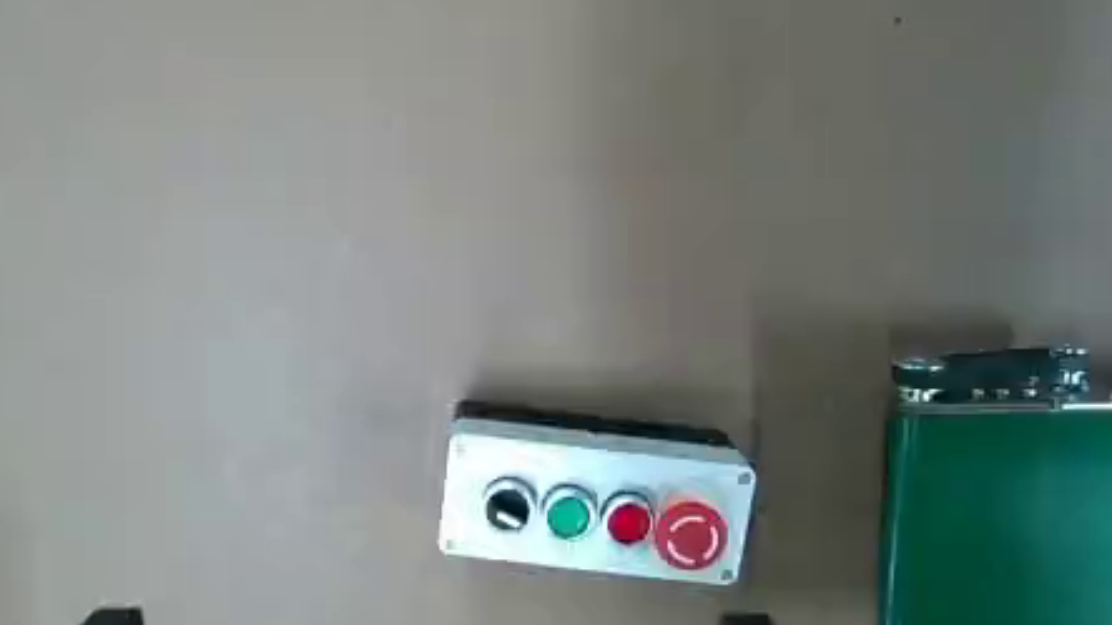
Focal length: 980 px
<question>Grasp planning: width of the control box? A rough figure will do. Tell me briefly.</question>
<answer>Looks like 89 mm.</answer>
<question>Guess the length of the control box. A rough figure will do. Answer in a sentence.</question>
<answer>My estimate is 170 mm.</answer>
